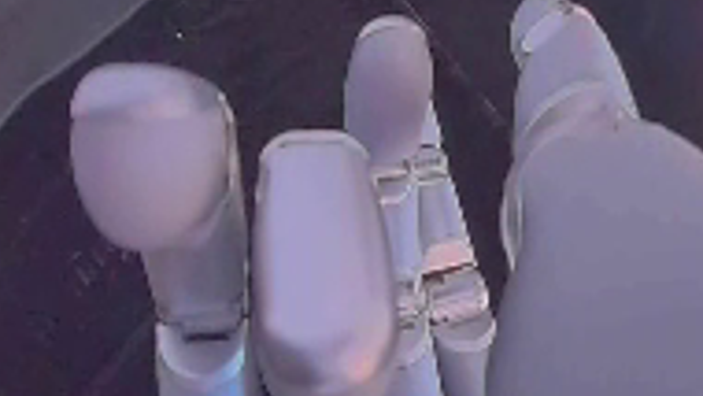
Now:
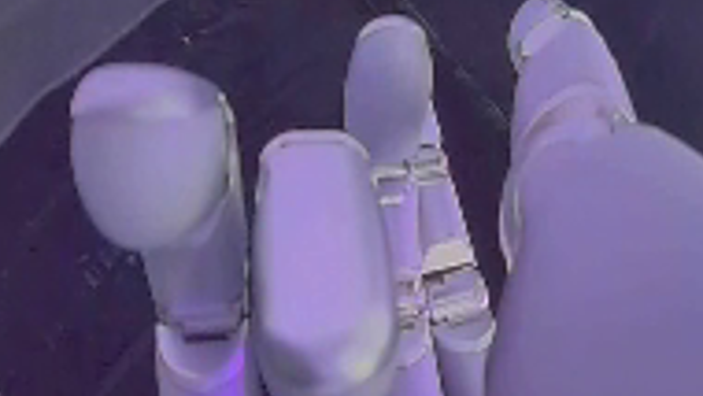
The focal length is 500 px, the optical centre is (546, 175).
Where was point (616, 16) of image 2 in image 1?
[616, 13]
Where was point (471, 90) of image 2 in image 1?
[467, 89]
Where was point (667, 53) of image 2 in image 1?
[662, 50]
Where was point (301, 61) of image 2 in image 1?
[295, 56]
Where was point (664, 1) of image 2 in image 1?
out of view
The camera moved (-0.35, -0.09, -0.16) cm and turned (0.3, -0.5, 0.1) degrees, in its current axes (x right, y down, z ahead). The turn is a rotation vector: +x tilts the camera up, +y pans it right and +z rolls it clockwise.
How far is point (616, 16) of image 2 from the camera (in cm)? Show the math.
In image 1: (616, 13)
Lens distortion: too large to triangulate
Estimated depth: about 90.3 cm
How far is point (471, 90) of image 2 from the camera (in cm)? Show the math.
In image 1: (467, 89)
Lens distortion: too large to triangulate
Estimated depth: about 95.8 cm
